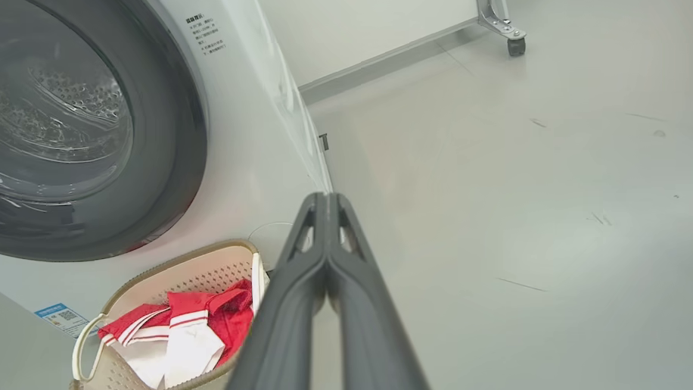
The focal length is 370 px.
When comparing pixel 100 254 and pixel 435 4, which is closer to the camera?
pixel 100 254

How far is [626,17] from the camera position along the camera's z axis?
2.811 ft

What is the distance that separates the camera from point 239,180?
18.68 inches

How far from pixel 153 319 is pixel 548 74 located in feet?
2.79

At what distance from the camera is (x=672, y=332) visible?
0.41 metres

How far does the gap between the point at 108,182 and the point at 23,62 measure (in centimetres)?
15.5

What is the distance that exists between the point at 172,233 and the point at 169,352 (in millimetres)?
154

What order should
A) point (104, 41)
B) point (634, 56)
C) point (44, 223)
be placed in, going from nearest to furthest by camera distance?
point (104, 41) < point (44, 223) < point (634, 56)

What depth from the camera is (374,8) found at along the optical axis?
0.90 m

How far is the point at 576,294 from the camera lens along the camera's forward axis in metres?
0.47

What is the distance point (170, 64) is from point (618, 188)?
59.7 centimetres

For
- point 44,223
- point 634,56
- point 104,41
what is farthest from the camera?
point 634,56

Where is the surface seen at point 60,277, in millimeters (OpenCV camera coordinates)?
(-419, 122, 512)

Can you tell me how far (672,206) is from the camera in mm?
507

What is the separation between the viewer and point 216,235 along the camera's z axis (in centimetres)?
52.4

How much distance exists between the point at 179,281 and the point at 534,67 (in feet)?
2.69

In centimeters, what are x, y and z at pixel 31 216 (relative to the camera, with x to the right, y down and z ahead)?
(-37.9, 2.7, 41.1)

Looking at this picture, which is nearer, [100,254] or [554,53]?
[100,254]

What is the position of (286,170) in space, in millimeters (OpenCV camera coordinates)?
(-80, -33, 480)

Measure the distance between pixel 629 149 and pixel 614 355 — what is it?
0.33 metres

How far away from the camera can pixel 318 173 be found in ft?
1.88

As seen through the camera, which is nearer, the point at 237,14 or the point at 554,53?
the point at 237,14

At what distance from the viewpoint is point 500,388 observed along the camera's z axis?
16.24 inches
